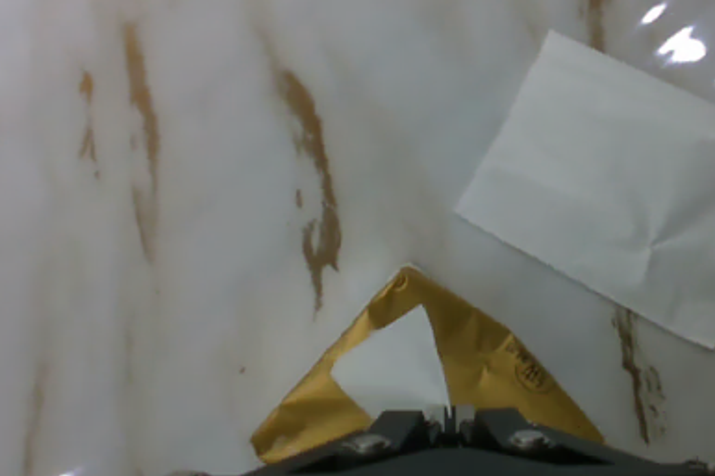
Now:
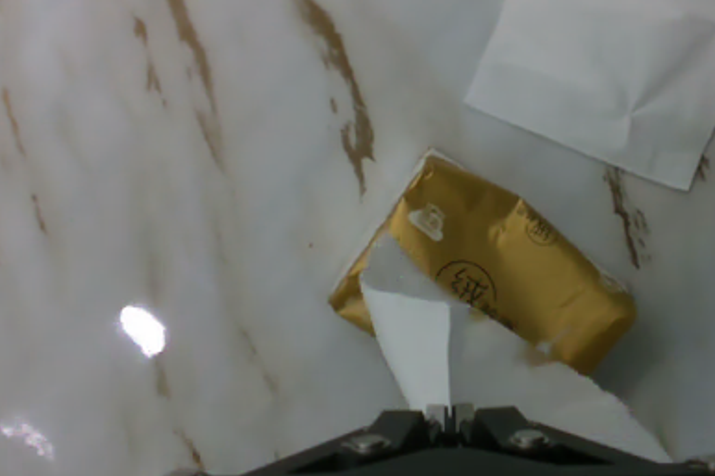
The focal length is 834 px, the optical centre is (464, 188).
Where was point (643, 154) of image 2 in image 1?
[663, 298]
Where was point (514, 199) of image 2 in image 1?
[503, 332]
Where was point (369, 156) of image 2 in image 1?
[332, 264]
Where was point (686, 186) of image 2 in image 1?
[712, 343]
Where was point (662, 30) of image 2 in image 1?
[693, 153]
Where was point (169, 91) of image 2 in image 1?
[105, 160]
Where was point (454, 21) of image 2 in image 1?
[454, 117]
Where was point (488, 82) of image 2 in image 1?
[485, 191]
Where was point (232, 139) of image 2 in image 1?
[170, 225]
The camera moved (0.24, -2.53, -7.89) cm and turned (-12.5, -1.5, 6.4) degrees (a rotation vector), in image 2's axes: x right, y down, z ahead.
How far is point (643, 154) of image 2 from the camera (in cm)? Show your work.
Match in image 1: (663, 298)
Lens distortion: small
Corrected for the turn = (663, 298) rotated by (12.5, 1.5, -6.4) degrees = (687, 91)
Shift in y = 91 − 154 = -63 px
Pixels from centre = 91 − 188 = -97 px
Depth = (focal length × move down − pixels from centre × move ahead) ÷ shift = (834 × (-2.53) − (-97) × (-7.89)) ÷ (-63) = (-2110.02 − 765.33) ÷ (-63) = -2875.35 ÷ (-63) = 45.6 cm
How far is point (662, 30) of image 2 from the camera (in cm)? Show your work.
Match in image 1: (693, 153)
Lens distortion: small
Corrected for the turn = (693, 153) rotated by (12.5, 1.5, -6.4) degrees = (710, -63)
Shift in y = -63 − 30 = -93 px
Pixels from centre = -63 − 188 = -251 px
Depth = (focal length × move down − pixels from centre × move ahead) ÷ shift = (834 × (-2.53) − (-251) × (-7.89)) ÷ (-93) = (-2110.02 − 1980.39) ÷ (-93) = -4090.41 ÷ (-93) = 44.0 cm
